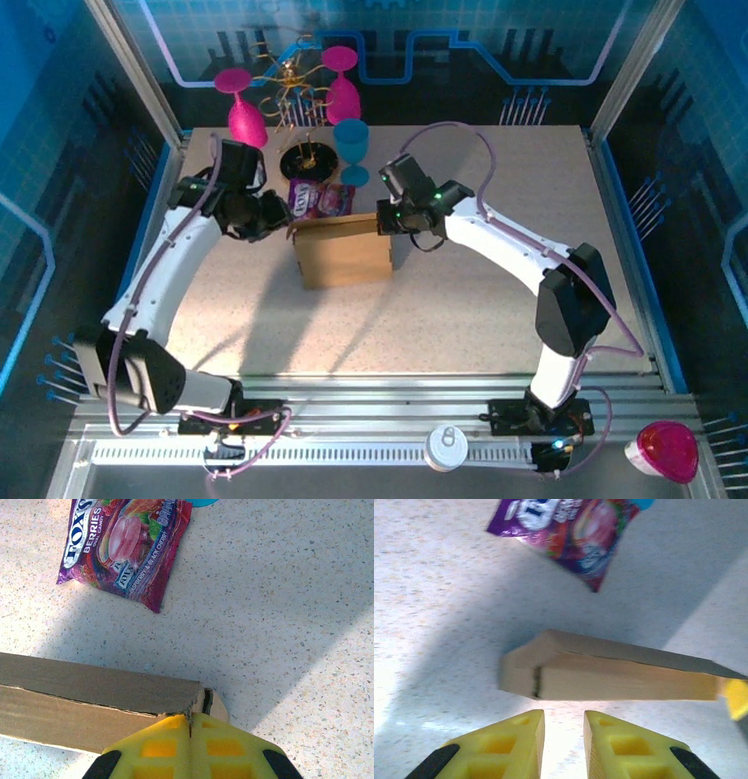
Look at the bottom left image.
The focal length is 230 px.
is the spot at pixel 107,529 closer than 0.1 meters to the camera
no
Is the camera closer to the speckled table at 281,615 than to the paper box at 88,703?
no
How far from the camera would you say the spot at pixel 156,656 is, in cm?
Close to 26.2 centimeters.
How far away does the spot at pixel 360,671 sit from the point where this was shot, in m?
About 0.208 meters.
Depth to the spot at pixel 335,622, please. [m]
Maybe 0.218 meters.
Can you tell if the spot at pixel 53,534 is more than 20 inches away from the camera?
no
